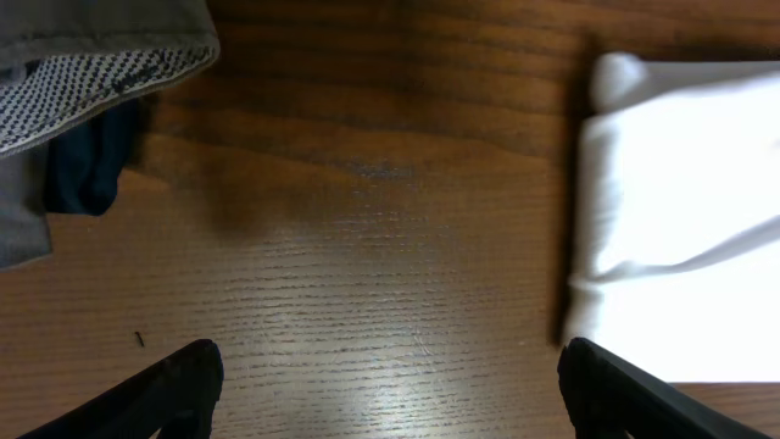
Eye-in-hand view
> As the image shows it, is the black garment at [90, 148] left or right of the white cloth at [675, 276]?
left
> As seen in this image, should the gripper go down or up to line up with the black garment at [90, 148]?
up
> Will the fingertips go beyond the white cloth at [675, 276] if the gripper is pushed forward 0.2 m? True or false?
true
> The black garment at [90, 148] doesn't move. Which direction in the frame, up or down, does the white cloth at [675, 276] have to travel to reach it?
up
